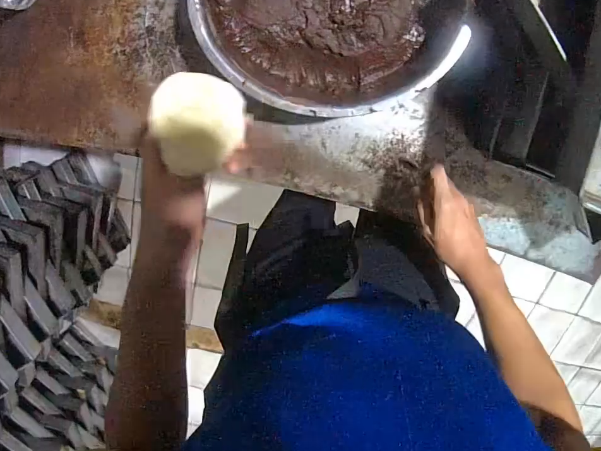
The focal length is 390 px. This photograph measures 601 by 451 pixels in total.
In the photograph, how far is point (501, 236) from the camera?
65.4 centimetres

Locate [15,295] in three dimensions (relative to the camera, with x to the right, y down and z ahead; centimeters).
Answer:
(-71.8, 13.7, 78.4)

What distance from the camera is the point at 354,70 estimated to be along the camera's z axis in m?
0.53

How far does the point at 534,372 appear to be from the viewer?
1.194 feet

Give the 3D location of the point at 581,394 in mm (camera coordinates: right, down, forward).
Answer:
(1714, 977, 1778)

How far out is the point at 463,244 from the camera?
453mm

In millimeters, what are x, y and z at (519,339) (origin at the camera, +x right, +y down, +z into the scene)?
(253, 125, 391)

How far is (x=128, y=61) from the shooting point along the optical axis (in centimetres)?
55.6

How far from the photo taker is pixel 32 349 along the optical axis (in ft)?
2.67

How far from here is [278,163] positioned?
0.61m

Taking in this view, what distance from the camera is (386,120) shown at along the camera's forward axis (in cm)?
58.8

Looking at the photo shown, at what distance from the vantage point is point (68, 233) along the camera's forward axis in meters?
1.07
